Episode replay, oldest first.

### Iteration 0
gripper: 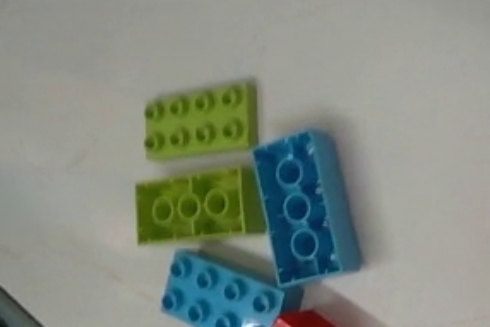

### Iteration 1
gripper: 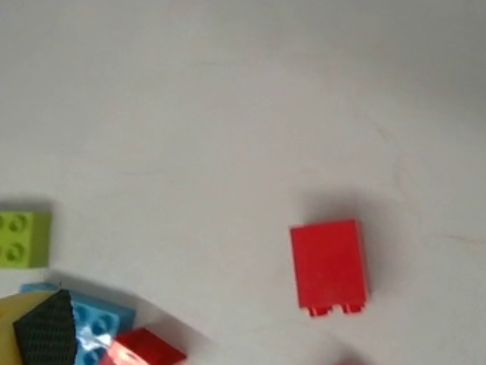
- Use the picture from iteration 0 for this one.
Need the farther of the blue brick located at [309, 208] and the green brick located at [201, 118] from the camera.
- The more distant is the green brick.
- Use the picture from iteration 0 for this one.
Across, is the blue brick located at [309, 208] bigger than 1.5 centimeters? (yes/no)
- yes
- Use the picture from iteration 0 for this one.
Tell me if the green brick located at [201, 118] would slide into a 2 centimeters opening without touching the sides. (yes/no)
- no
